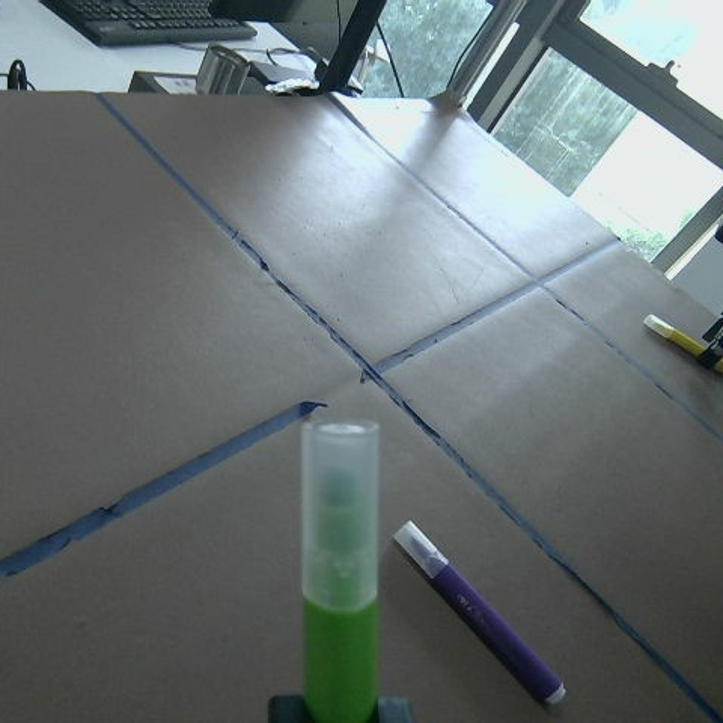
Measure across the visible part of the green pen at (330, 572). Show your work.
True size: about 1.5 cm
Opposite edges: (303, 572), (375, 572)
Apparent size = 375 - 303 = 72 px
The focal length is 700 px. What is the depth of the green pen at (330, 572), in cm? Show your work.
Distance from the camera = focal length * true size / apparent size = 700 * 1.5 / 72 = 14.6 cm
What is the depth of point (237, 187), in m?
0.699
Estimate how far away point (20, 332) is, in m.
0.438
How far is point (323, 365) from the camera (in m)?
0.556
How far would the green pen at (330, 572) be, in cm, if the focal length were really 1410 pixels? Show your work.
Distance from the camera = focal length * true size / apparent size = 1410 * 1.5 / 72 = 29.4 cm
